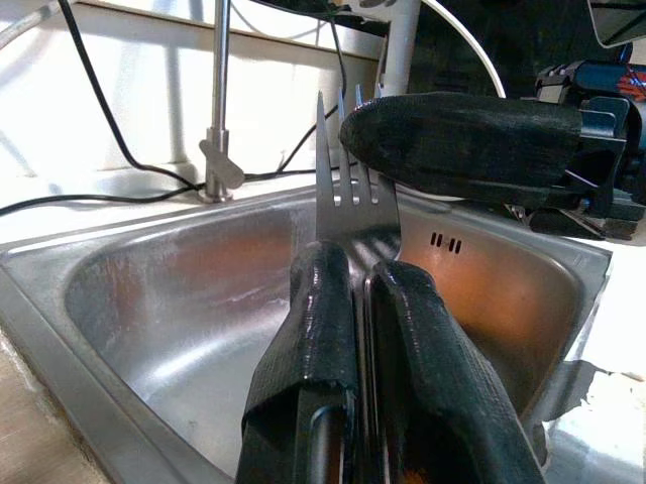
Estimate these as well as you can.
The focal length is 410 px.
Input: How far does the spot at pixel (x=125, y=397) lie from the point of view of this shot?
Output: 22.4 cm
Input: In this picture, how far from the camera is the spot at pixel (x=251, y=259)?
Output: 55.0 cm
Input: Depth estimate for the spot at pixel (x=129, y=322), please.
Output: 41.8 cm
